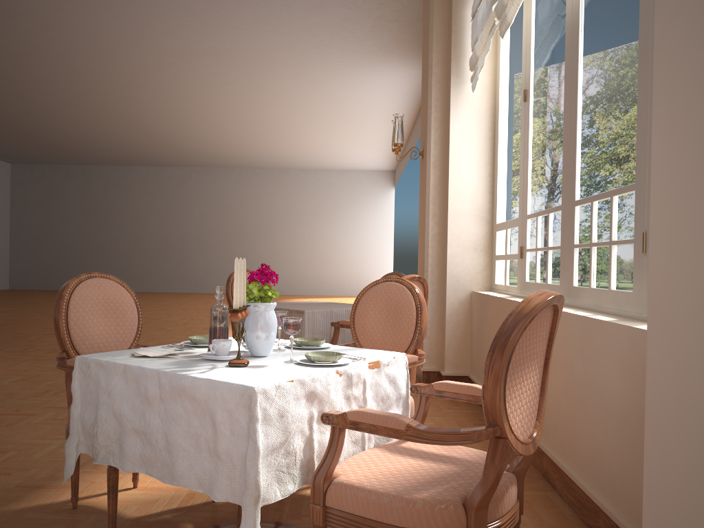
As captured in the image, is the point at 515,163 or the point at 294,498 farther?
the point at 515,163

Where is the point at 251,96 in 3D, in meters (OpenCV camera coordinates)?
(-1.81, -3.17, 11.05)

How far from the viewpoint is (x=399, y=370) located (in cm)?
208

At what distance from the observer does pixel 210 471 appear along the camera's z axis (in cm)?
159

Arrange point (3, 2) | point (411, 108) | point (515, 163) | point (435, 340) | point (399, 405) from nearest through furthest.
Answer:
point (399, 405) → point (515, 163) → point (435, 340) → point (3, 2) → point (411, 108)

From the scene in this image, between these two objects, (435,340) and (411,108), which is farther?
(411,108)

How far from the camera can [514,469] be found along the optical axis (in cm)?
167

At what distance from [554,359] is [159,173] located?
18381 mm

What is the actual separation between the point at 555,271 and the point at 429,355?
73.9 inches

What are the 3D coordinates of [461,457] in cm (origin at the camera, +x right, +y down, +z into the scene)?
(32, 54, 176)

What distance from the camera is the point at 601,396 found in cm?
221

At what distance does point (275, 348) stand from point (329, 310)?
1.97m

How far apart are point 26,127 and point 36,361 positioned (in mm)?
10195

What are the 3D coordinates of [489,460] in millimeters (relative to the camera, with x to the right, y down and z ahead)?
(323, 443, 1429)

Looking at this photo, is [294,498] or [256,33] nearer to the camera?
[294,498]

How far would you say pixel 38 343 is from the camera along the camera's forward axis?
280 inches

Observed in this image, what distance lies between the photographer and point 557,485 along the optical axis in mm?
2670

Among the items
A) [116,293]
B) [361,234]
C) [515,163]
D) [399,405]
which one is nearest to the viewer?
[399,405]

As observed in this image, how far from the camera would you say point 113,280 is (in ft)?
8.60

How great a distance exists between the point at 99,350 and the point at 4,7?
22.2ft

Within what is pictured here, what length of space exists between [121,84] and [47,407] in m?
7.83

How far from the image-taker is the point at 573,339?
251 centimetres

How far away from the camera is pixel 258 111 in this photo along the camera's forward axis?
476 inches
